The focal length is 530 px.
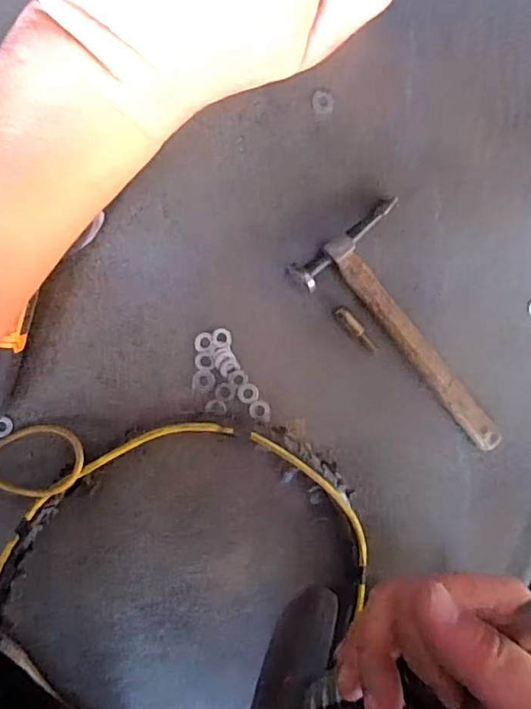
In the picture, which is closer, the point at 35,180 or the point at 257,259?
the point at 35,180

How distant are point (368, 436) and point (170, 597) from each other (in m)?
0.30

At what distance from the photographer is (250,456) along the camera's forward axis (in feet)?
2.00

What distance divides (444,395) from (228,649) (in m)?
0.39

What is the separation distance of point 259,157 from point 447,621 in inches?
20.39

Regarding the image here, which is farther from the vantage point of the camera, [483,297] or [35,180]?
[483,297]

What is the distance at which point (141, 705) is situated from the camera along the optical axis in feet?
2.01

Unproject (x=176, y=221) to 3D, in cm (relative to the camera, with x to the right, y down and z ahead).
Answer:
(-9.9, -14.8, 59.5)

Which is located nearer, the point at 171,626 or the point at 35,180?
the point at 35,180

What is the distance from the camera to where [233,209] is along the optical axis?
1.977 ft

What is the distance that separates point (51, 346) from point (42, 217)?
0.41 m

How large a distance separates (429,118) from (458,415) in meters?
0.34

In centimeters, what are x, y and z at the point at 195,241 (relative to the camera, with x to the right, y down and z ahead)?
(-7.8, -12.6, 59.7)

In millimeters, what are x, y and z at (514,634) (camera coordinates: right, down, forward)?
(98, 111, 210)

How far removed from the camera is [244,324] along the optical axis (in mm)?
612

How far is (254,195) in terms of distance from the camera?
607 mm

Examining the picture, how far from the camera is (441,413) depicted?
0.63 metres

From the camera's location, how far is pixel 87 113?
19.0 cm

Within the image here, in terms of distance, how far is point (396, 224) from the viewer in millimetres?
616

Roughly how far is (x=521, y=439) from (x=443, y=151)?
348 millimetres

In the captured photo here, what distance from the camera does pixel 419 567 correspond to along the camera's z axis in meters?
0.63
